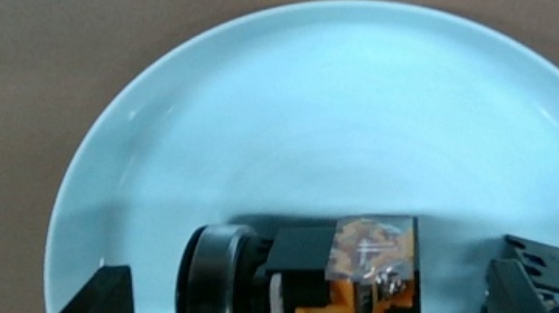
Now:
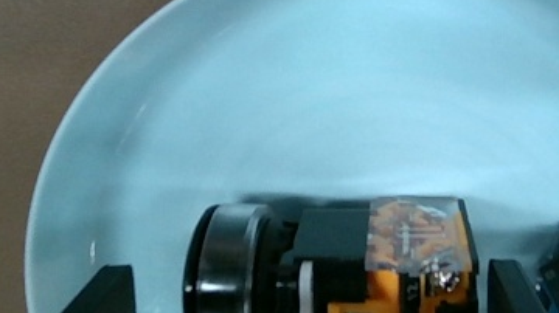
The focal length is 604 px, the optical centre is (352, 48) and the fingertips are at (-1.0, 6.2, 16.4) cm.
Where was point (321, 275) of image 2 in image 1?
[289, 284]
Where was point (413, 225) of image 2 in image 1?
[372, 240]
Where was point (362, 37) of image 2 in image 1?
[330, 80]
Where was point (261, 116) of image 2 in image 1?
[247, 147]
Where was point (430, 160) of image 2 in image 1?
[391, 183]
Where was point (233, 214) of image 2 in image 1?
[218, 234]
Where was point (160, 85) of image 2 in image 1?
[161, 119]
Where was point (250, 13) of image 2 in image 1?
[235, 59]
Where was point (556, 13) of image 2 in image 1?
[492, 58]
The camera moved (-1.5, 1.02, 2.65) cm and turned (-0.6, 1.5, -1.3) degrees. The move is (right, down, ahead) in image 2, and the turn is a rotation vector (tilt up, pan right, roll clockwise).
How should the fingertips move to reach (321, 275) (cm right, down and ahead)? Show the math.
In image 1: (289, 284)
Lens distortion: small
Corrected for the turn = (289, 284) rotated by (0.6, -1.5, 1.3) degrees = (268, 276)
Parallax in x = 268 - 321 = -53 px
Pixels from centre = 268 - 352 = -84 px
Depth = (focal length * move right - pixels from centre * move ahead) / parallax = (604 * (-1.5) - (-84) * 2.65) / (-53) = (-906 - (-222.6)) / (-53) = -683.4 / (-53) = 12.9 cm
Right of the camera = (x - centre x) * depth / focal length = (321 - 352) * 12.9 / 604 = -0.7 cm
Down from the camera = (y - centre y) * depth / focal length = (275 - 48) * 12.9 / 604 = 4.8 cm
From the fingertips = (right, down, depth) - fingertips = (-0.7, 4.8, 12.9) - (-1.0, 6.2, 16.4) = (0.3, -1.4, -3.5) cm
Between the fingers? maybe
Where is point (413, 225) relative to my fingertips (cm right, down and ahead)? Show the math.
In image 1: (372, 240)
Lens distortion: small
Corrected for the turn = (372, 240) rotated by (0.6, -1.5, 1.3) degrees = (352, 233)
Parallax in x = 352 - 413 = -61 px
Pixels from centre = 352 - 352 = 0 px
Depth = (focal length * move right - pixels from centre * move ahead) / parallax = (604 * (-1.5) - 0 * 2.65) / (-61) = (-906 - 0) / (-61) = -906 / (-61) = 14.9 cm
Right of the camera = (x - centre x) * depth / focal length = (413 - 352) * 14.9 / 604 = 1.5 cm
Down from the camera = (y - centre y) * depth / focal length = (225 - 48) * 14.9 / 604 = 4.4 cm
From the fingertips = (right, down, depth) - fingertips = (1.5, 4.4, 14.9) - (-1.0, 6.2, 16.4) = (2.5, -1.8, -1.5) cm
Between the fingers? no
